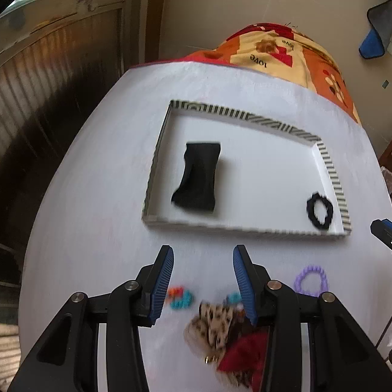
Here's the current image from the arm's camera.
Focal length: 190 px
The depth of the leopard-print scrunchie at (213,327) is 14.9 cm.
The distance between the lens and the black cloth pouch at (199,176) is 23.1 cm.
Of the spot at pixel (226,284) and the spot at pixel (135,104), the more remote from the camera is the spot at pixel (135,104).
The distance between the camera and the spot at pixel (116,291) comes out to 7.0 cm.
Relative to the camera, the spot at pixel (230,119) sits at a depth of 33.1 cm.
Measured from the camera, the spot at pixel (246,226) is 24.5 cm away.
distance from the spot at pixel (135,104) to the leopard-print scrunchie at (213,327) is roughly 39.0 cm
